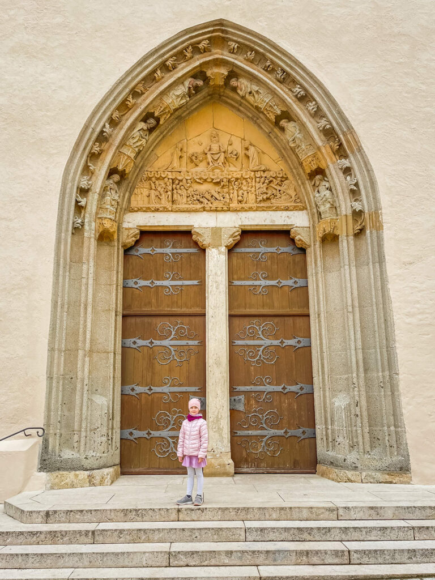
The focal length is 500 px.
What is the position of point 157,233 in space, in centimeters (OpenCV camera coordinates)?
(-70, -66, 584)

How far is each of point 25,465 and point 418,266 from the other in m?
4.13

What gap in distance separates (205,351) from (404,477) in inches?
91.6

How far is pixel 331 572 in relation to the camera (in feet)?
9.98

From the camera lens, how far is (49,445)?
459 cm

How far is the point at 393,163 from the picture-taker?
17.0ft

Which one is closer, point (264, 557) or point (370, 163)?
point (264, 557)

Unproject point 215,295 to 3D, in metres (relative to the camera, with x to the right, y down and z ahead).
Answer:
(-0.02, 0.07, 5.57)

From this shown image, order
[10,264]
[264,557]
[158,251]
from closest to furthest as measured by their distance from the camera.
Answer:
[264,557]
[10,264]
[158,251]

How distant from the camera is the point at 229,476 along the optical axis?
5.08 meters

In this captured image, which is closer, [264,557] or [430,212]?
[264,557]

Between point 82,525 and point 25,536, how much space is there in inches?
14.9

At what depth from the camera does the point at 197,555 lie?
125 inches

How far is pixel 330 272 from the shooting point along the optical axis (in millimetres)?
5488

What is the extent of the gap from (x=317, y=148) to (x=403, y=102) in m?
1.00

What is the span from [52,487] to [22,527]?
38.3 inches

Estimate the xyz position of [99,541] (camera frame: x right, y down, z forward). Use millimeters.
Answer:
(-797, 1700, 3375)

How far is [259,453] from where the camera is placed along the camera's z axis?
17.5 ft

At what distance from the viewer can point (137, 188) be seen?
19.2ft

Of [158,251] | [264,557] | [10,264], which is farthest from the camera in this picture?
[158,251]

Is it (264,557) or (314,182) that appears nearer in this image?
(264,557)

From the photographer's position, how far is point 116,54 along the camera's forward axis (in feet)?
17.7

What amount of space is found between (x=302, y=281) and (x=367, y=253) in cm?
88
